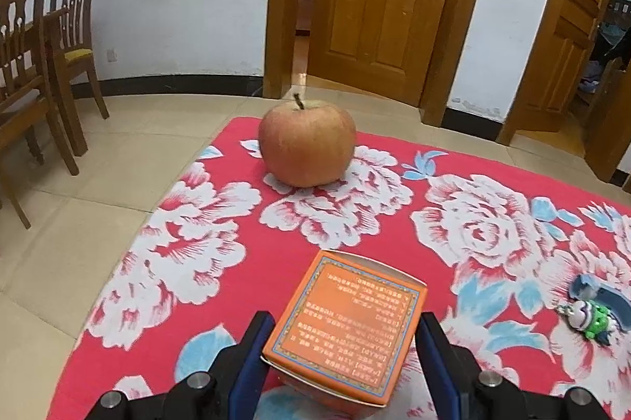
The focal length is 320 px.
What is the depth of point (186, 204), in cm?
20.8
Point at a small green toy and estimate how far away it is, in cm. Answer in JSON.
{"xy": [591, 316], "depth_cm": 16.3}
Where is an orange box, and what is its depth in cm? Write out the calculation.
Location: (347, 326)
Edge pixels: (290, 299), (407, 353)
Span in the image = √((407 - 290)² + (353 - 299)²) = 129 px
Real span ≈ 4.3 cm
Depth = focal length · real span / span in the image = 320 · 4.3 / 129 = 10.7 cm
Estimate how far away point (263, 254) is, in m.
0.187
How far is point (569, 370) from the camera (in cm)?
15.2
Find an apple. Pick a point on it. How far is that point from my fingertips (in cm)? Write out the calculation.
Where the fingertips would meet: pixel (348, 319), depth ≈ 13.1 cm
Apple: pixel (307, 142), depth ≈ 19.8 cm
Forward = object depth - fingertip depth = 19.8 - 13.1 = 6.7 cm
Right of the fingertips ≈ -2.7 cm
Down from the fingertips ≈ -9.6 cm
Distance = √(forward² + right² + down²) = √(6.7² + (-2.7)² + (-9.6)²) = 12.0 cm
